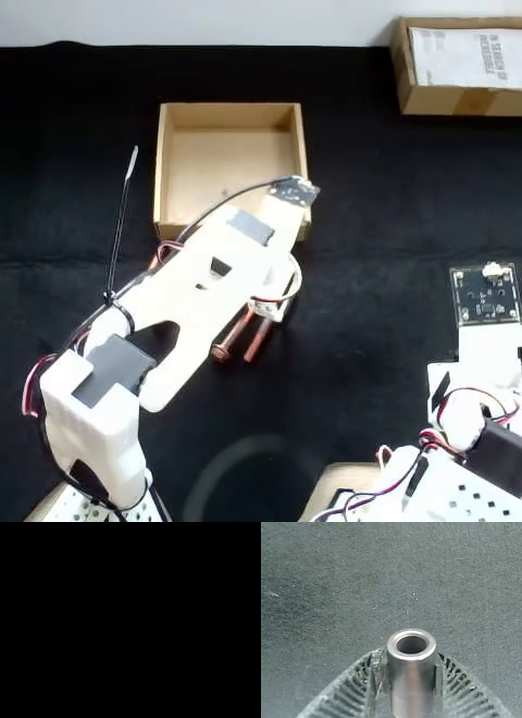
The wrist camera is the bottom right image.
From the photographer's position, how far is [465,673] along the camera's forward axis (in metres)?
0.110

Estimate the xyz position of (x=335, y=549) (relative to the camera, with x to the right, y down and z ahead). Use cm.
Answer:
(-4.0, -5.0, 21.5)

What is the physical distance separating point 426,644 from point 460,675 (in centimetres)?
1.9

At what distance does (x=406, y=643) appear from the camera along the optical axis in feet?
0.408

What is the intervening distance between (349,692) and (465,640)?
14.9 centimetres

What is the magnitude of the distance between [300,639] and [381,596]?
0.062 m

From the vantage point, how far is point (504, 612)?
24.2 centimetres

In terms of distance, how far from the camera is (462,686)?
0.339ft

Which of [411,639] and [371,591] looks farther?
[371,591]

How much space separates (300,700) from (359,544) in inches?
4.52

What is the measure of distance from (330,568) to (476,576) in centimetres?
11.5

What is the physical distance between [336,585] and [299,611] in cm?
3.0

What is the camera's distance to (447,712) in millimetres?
93

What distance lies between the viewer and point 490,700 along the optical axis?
0.095 meters

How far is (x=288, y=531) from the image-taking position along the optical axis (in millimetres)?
208

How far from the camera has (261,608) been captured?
201 millimetres

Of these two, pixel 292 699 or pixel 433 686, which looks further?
pixel 292 699

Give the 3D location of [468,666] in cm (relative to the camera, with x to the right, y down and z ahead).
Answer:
(6.0, 3.7, 23.1)

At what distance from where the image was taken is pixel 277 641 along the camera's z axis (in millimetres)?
202

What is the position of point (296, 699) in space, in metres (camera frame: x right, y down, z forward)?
(-0.061, 0.051, 0.202)

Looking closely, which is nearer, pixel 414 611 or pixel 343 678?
pixel 343 678
